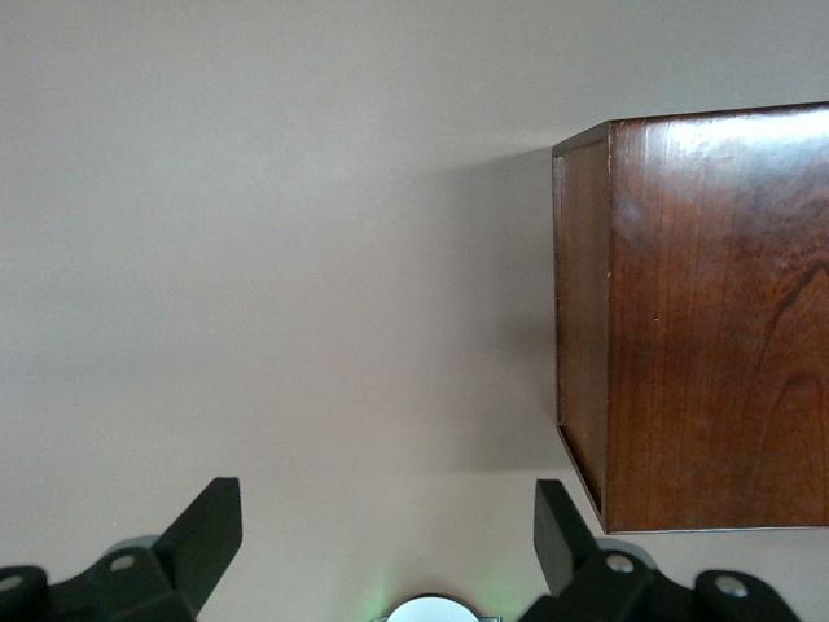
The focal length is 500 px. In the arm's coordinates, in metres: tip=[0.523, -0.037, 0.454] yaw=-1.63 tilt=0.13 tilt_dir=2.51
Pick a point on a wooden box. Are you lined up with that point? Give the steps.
Wooden box: pixel (692, 217)
Going straight down, the gripper lands at: (436, 294)
Error right in the picture ≈ 0.200 m
Error up in the picture ≈ 0.090 m
Picture right, in the arm's axes = (cos(yaw), sin(yaw)) = (cos(-1.63), sin(-1.63)) = (-0.059, -0.998)
Picture up, in the arm's axes = (-sin(yaw), cos(yaw)) = (0.998, -0.059)
Move = error right * picture right + error up * picture up = 0.200 * (-0.059, -0.998) + 0.090 * (0.998, -0.059) = (0.078, -0.205) m
Goal = tip + move = (0.523, -0.037) + (0.078, -0.205) = (0.601, -0.242) m
Distance to move = sqrt(0.078^2 + (-0.205)^2) = 0.219 m
Lined up (within 0.02 m)? 0.219 >= 0.02, so no
